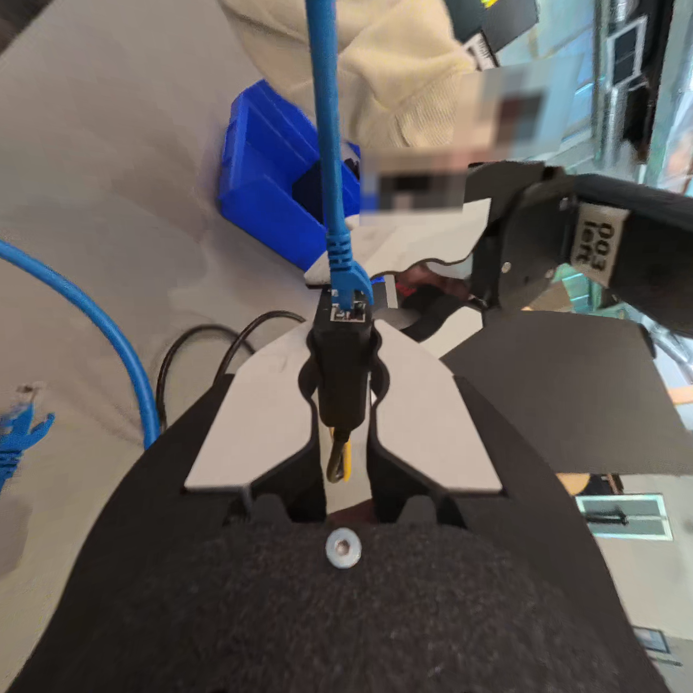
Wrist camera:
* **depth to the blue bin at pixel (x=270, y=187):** 35.1 cm
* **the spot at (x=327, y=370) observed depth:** 11.3 cm
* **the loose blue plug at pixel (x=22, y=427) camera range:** 19.6 cm
